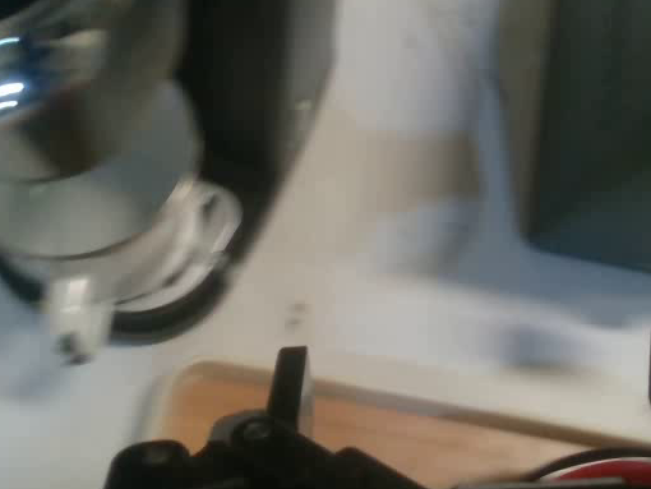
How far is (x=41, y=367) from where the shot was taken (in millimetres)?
342

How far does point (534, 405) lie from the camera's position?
0.35 m

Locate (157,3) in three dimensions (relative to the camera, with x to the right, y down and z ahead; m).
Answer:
(-0.042, -0.061, 0.196)

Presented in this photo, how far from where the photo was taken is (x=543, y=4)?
0.43 meters

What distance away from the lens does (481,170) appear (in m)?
0.39

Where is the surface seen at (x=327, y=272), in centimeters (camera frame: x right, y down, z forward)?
(0.1, 1.3, 36.8)

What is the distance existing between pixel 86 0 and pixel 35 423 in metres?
0.22

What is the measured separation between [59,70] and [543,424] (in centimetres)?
26.3

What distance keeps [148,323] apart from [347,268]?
9.6cm

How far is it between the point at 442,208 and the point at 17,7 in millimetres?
252

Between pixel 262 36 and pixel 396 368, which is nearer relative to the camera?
pixel 262 36

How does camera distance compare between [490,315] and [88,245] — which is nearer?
[88,245]

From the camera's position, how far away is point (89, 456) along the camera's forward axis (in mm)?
333

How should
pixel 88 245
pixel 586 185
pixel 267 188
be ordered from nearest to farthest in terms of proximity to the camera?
pixel 88 245 < pixel 586 185 < pixel 267 188

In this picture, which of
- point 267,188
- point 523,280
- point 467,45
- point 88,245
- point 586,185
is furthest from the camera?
point 467,45

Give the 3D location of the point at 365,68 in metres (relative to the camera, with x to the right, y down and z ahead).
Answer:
(0.021, -0.093, 0.405)

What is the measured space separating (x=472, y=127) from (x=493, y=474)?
172 millimetres

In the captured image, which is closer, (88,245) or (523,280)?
(88,245)

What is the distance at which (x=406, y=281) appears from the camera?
1.213 ft

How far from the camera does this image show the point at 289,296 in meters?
0.36

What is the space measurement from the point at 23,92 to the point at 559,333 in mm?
276

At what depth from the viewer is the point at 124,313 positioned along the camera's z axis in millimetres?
334

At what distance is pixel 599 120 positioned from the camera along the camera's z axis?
30.3 cm
